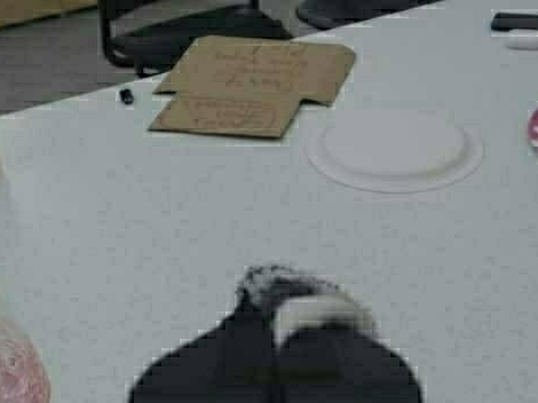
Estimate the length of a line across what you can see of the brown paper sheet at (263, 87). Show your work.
True size ≈ 25.4 cm
Opposite edges: (162, 81), (337, 93)
Size in pixels = √((337 - 162)² + (93 - 81)²) = 175 px
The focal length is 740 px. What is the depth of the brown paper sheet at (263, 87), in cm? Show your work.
Distance = focal length · true size / size in pixels = 740 · 25.4 / 175 = 107.4 cm
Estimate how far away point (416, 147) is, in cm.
87.3
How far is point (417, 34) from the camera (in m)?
1.161
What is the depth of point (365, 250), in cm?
72.3
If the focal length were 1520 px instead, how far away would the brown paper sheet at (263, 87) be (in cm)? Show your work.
Distance = focal length · true size / size in pixels = 1520 · 25.4 / 175 = 220.6 cm
